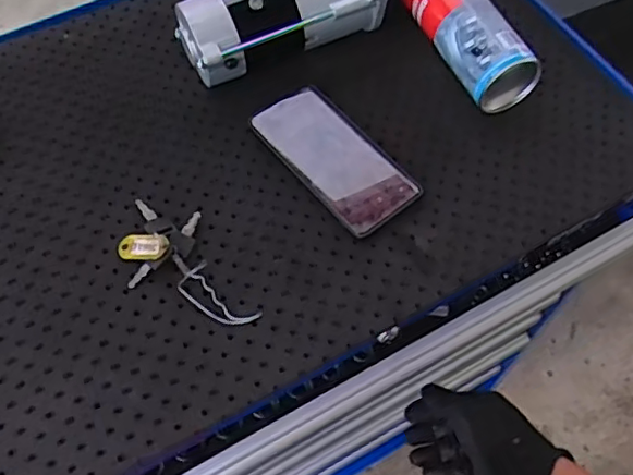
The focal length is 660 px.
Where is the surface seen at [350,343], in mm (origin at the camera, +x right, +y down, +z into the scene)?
(28, 87, 545)

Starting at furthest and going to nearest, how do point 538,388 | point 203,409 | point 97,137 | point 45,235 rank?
1. point 538,388
2. point 97,137
3. point 45,235
4. point 203,409

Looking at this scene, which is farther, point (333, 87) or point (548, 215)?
point (333, 87)

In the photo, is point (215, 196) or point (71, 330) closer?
point (71, 330)

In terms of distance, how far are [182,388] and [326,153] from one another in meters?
0.24

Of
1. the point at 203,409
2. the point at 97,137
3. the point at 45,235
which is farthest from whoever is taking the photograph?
the point at 97,137

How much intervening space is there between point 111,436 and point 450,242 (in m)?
0.32

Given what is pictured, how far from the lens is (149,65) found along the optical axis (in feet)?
2.28

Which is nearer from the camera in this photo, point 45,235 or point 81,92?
point 45,235

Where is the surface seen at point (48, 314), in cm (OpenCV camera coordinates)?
(-22.0, 6.3, 54.5)

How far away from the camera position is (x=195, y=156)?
0.64m

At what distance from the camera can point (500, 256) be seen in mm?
576

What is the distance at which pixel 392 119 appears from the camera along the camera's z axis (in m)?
0.65

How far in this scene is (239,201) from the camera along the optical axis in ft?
2.00

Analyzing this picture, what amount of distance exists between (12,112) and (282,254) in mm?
307

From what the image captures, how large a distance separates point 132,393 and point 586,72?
531 mm

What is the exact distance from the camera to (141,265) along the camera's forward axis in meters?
0.56

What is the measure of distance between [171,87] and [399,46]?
0.24 metres

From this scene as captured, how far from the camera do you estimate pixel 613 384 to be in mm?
1531

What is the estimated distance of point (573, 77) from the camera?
0.67m

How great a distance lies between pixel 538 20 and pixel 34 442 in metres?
0.62

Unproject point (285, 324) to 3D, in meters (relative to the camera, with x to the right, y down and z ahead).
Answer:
(-0.025, 0.071, 0.548)

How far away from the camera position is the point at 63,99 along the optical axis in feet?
2.18
